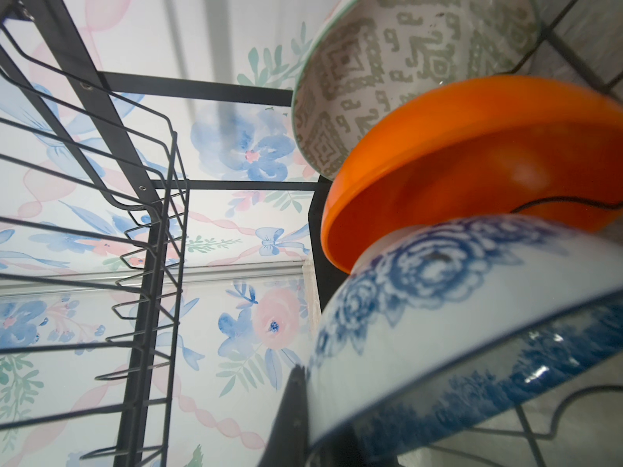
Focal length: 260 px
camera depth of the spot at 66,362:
22 in.
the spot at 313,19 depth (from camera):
9 in.
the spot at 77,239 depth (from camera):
19 in.
